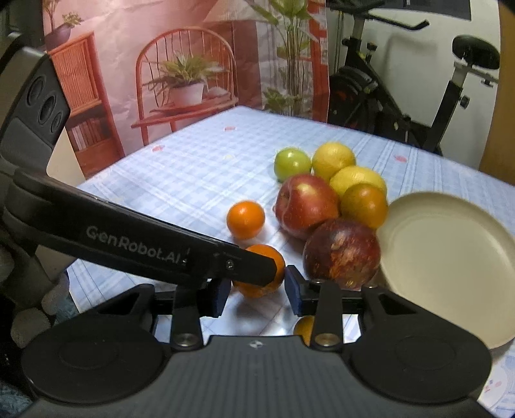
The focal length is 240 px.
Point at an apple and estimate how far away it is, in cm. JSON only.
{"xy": [306, 202], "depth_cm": 19.6}
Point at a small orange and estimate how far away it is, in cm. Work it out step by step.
Location: (245, 216)
Opposite edges: (245, 200), (245, 239)
Size in the image = 239 - 200 = 39 px
Actual size ≈ 3.6 cm
Distance from the camera = focal length * actual size / size in the image = 240 * 3.6 / 39 = 22.2 cm
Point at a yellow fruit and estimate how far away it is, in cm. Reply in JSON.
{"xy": [331, 157], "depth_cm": 26.6}
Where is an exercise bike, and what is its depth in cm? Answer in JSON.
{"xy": [362, 103], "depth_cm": 105.7}
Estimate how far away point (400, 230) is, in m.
0.22
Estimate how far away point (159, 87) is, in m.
0.81
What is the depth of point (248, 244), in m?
0.23
